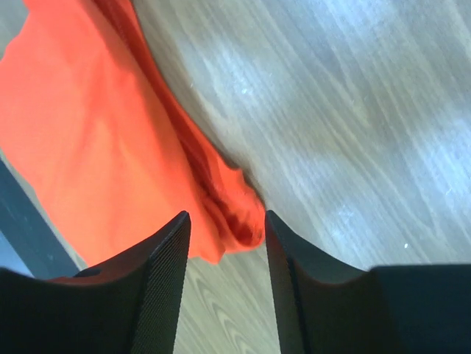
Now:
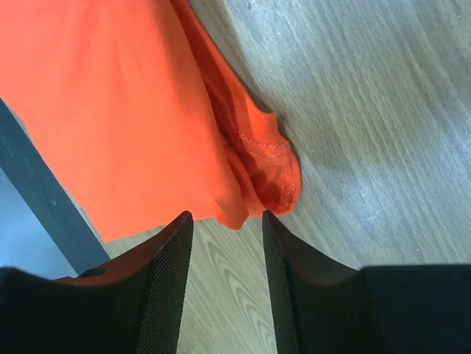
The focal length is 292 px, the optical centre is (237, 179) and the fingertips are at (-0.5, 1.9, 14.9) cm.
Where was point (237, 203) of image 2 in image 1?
[216, 242]
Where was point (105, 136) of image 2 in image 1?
[104, 194]
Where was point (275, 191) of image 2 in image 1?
[247, 229]
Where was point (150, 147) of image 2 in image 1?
[143, 201]
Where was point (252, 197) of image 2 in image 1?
[228, 235]
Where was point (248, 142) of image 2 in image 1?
[222, 192]
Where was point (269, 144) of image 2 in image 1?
[238, 192]
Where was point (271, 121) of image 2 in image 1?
[239, 175]
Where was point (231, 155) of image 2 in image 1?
[209, 204]
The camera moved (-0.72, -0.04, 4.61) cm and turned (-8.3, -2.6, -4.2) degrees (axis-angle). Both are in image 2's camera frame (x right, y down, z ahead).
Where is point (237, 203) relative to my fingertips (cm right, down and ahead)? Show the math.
Match in image 1: (216, 242)
Lens distortion: small
Corrected for the turn = (216, 242) rotated by (8.3, 2.6, 4.2) degrees = (227, 198)
Disparity in x = 227 − 237 = -10 px
Pixels from centre = 227 − 237 = -10 px
Depth = (focal length × move right − pixels from centre × move ahead) ÷ disparity = (292 × (-0.72) − (-10) × 4.61) ÷ (-10) = (-210.24 − (-46.1)) ÷ (-10) = -164.14 ÷ (-10) = 16.4 cm
Right of the camera = (x − centre x) × depth ÷ focal length = (237 − 237) × 16.4 ÷ 292 = 0.0 cm
Down from the camera = (y − centre y) × depth ÷ focal length = (203 − 179) × 16.4 ÷ 292 = 1.3 cm
Offset = (right, down, depth) − fingertips = (0.0, 1.3, 16.4) − (-0.5, 1.9, 14.9) = (0.5, -0.6, 1.5) cm
Would the fingertips close on that exact spot? maybe
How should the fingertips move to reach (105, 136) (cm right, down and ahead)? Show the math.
Match in image 1: (104, 194)
Lens distortion: small
Corrected for the turn = (104, 194) rotated by (8.3, 2.6, 4.2) degrees = (120, 143)
Disparity in x = 120 − 105 = 15 px
Pixels from centre = 120 − 237 = -117 px
Depth = (focal length × move right − pixels from centre × move ahead) ÷ disparity = (292 × (-0.72) − (-117) × 4.61) ÷ 15 = (-210.24 − (-539.37)) ÷ 15 = 329.13 ÷ 15 = 21.9 cm
Right of the camera = (x − centre x) × depth ÷ focal length = (105 − 237) × 21.9 ÷ 292 = -9.9 cm
Down from the camera = (y − centre y) × depth ÷ focal length = (136 − 179) × 21.9 ÷ 292 = -3.2 cm
Offset = (right, down, depth) − fingertips = (-9.9, -3.2, 21.9) − (-0.5, 1.9, 14.9) = (-9.4, -5.1, 7.0) cm
Would the fingertips close on that exact spot? no
